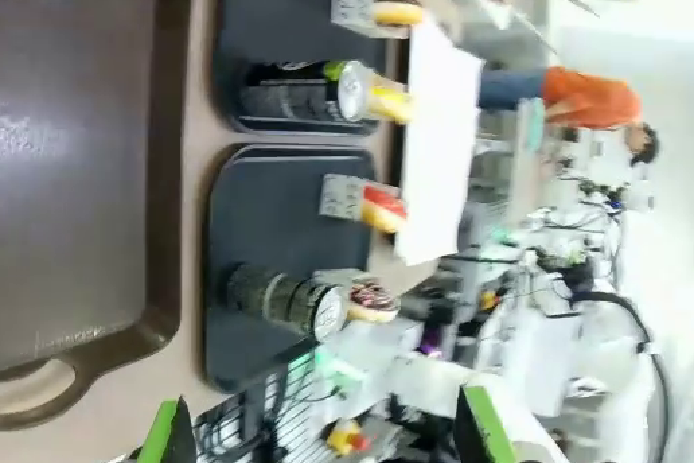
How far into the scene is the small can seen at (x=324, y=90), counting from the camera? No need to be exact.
I'd estimate 38 cm.
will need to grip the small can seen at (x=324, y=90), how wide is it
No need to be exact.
About 5 cm across.
